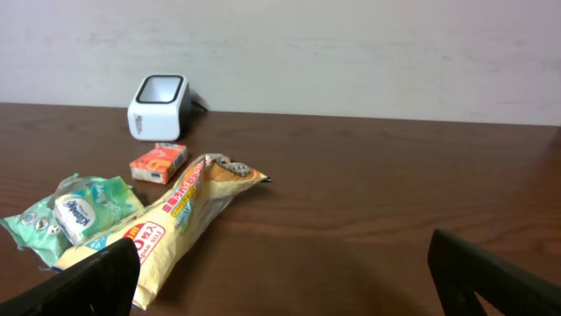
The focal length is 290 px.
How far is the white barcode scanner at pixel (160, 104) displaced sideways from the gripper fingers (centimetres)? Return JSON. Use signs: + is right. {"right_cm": -20.0}
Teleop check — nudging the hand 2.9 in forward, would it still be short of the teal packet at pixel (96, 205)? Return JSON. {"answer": true}
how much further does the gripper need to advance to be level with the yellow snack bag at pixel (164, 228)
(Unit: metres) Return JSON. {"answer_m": 0.115}
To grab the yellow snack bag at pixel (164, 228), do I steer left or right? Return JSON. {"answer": "left"}
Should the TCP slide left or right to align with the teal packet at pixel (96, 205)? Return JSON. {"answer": "left"}
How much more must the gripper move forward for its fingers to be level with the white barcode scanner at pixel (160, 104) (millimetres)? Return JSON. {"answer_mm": 398}
